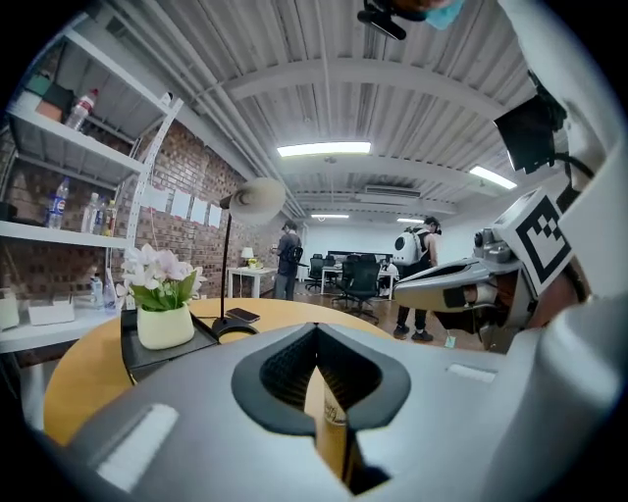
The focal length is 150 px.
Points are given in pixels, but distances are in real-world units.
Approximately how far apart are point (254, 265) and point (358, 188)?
312.4 cm

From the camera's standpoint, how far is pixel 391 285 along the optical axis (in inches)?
139.05

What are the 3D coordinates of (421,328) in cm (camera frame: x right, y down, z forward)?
(143.5, 103.7, 154.2)

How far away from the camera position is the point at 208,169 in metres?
1.531

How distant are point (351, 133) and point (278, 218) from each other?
2774mm

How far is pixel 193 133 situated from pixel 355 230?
472.7 centimetres

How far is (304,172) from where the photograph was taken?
8.553ft

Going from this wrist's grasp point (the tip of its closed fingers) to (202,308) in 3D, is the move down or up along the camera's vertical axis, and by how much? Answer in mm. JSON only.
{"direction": "down", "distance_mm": 209}

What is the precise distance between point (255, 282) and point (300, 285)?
2914 mm

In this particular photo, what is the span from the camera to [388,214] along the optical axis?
15.221 feet

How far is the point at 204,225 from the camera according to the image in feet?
5.292

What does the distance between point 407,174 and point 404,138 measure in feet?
2.205

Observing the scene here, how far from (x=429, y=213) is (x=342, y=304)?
13.998ft

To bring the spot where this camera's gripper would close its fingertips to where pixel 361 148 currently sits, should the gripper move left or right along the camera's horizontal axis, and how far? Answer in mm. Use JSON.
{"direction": "right", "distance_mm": 582}

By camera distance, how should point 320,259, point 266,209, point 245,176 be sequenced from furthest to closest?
1. point 320,259
2. point 245,176
3. point 266,209

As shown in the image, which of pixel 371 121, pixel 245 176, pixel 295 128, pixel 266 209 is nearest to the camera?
pixel 266 209

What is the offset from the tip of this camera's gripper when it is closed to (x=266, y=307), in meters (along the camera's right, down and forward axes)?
(-0.238, 0.235, 0.587)

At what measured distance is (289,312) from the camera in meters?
0.666

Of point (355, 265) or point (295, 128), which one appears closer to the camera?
point (295, 128)

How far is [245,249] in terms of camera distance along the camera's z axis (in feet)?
7.589

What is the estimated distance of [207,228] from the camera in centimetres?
166.3

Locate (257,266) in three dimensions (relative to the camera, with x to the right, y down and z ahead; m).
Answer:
(-0.984, 0.288, 2.563)

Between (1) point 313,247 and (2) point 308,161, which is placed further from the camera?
(1) point 313,247

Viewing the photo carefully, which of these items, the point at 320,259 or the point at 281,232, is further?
the point at 320,259

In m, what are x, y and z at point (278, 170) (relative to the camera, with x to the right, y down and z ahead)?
(-0.675, -1.600, 2.686)

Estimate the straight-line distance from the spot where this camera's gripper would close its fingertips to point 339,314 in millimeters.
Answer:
638

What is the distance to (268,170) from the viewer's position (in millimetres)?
2445
